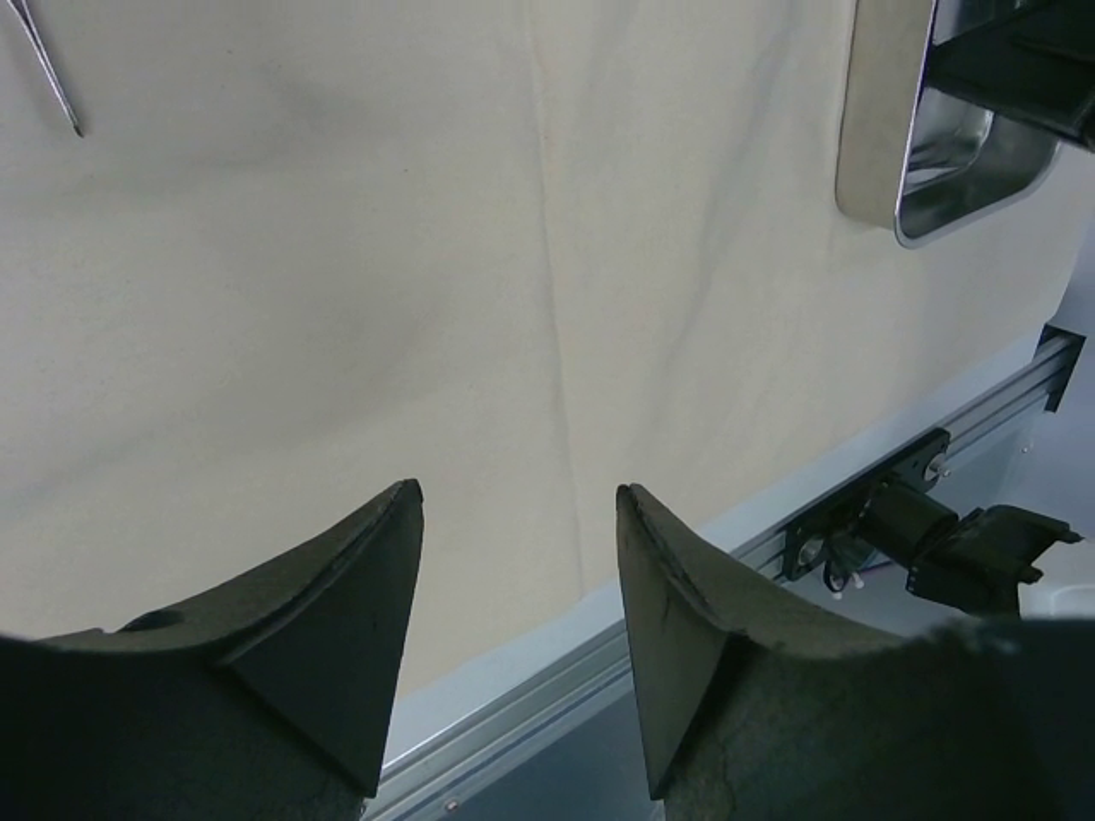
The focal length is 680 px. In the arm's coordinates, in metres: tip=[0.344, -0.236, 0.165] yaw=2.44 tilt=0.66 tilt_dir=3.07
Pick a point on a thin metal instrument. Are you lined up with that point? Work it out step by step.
Thin metal instrument: at (47, 64)
Where the gripper would land, going straight down: (337, 306)
Offset right in the image ≈ -0.068 m
Offset up in the image ≈ 0.084 m
Image right, in the arm's axes = (cos(yaw), sin(yaw)) = (cos(2.44), sin(2.44)) = (-0.764, 0.645)
Image up, in the arm's axes = (-sin(yaw), cos(yaw)) = (-0.645, -0.764)
Move = offset right × image right + offset up × image up = -0.068 × (-0.764, 0.645) + 0.084 × (-0.645, -0.764) = (-0.002, -0.108) m
Target = tip + move = (0.344, -0.236) + (-0.002, -0.108) = (0.342, -0.344) m
Length of the move = √((-0.002)² + (-0.108)²) = 0.108 m
Lined up (within 0.02 m)? 0.108 ≥ 0.02, so no
